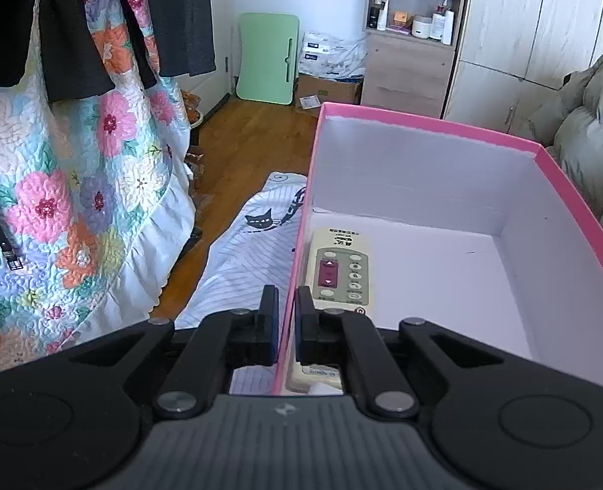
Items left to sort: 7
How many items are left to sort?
There are 7 items left to sort.
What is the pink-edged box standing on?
A striped cloth
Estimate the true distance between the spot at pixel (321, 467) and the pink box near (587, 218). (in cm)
25.9
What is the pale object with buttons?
A remote control
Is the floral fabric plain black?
No, it has colorful flowers on a light background.
